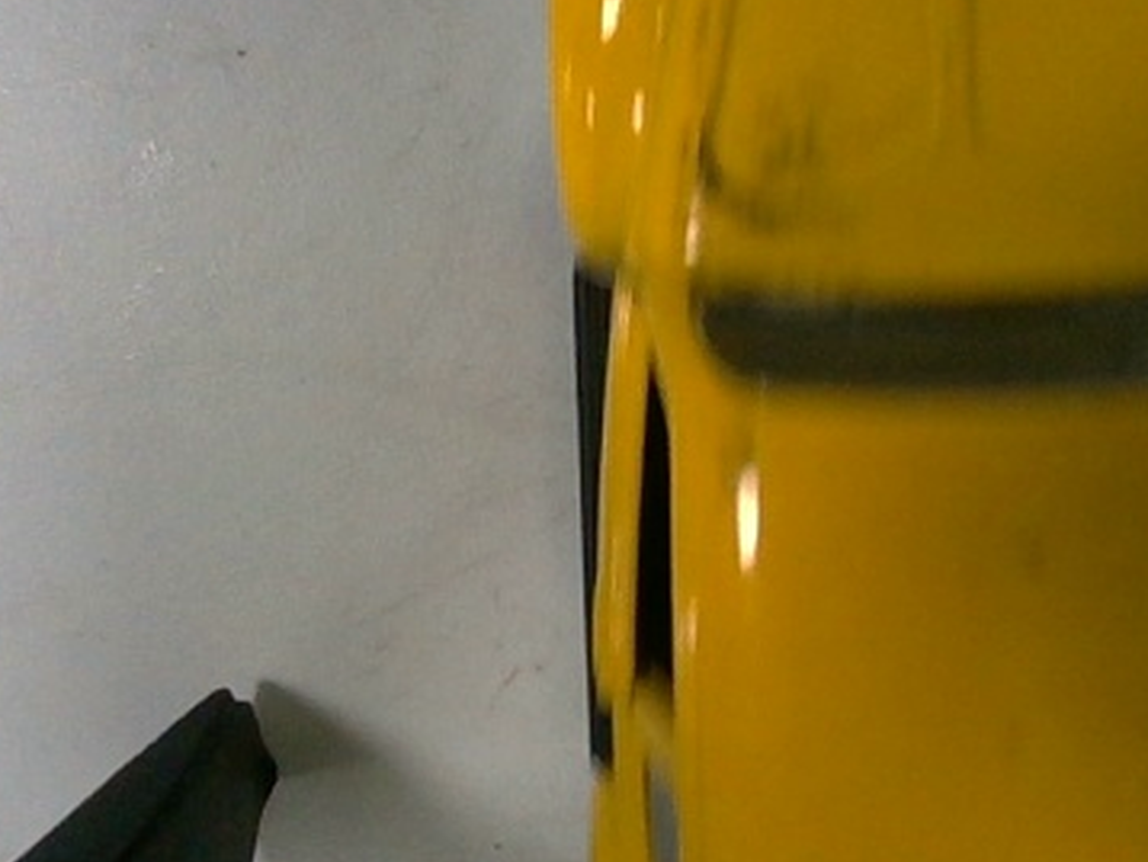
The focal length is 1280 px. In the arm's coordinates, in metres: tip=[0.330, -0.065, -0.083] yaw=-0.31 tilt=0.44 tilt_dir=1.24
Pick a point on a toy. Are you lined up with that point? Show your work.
Toy: pixel (957, 475)
Spot straight below the gripper: (720, 711)
Offset right in the image ≈ 0.008 m
Offset up in the image ≈ 0.024 m
Image right, in the arm's axes = (cos(yaw), sin(yaw)) = (cos(-0.31), sin(-0.31)) = (0.952, -0.305)
Image up, in the arm's axes = (-sin(yaw), cos(yaw)) = (0.305, 0.952)
Move = offset right × image right + offset up × image up = 0.008 × (0.952, -0.305) + 0.024 × (0.305, 0.952) = (0.015, 0.020) m
Target = tip + move = (0.330, -0.065) + (0.015, 0.020) = (0.345, -0.045) m
Distance to move = √(0.015² + 0.020²) = 0.025 m
Lined up (within 0.02 m)? 0.025 ≥ 0.02, so no
